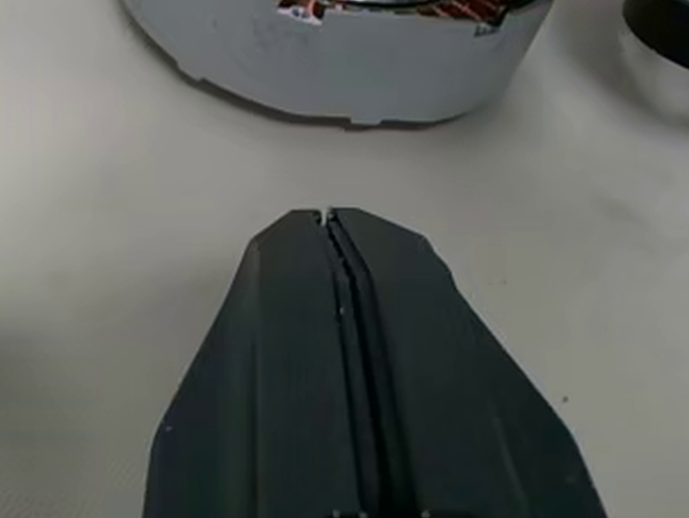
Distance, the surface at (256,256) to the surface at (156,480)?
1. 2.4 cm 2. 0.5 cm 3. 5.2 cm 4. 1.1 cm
1.
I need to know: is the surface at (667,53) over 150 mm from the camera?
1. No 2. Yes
2.
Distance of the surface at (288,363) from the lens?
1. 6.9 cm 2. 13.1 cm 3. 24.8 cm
1.
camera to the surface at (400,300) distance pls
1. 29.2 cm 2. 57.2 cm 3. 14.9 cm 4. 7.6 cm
4.
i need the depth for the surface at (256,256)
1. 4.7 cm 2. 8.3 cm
2.
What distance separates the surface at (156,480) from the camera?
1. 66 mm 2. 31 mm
1.
